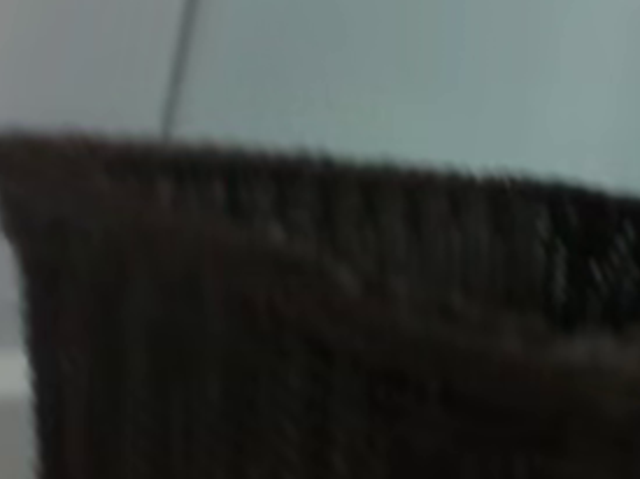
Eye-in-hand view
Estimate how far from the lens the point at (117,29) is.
The range from the camera to the point at (117,29) is 44.0 cm.
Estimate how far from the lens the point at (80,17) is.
The range from the camera to the point at (80,17) is 43.1 cm.
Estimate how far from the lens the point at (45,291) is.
The range from the camera to the point at (45,291) is 30.4 cm.
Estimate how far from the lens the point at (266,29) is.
The range from the camera to the point at (266,29) is 47.2 cm.
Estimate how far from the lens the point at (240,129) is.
The range from the camera to the point at (240,129) is 47.8 cm.
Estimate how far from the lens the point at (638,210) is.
The range from the camera to the point at (638,210) is 47.3 cm.
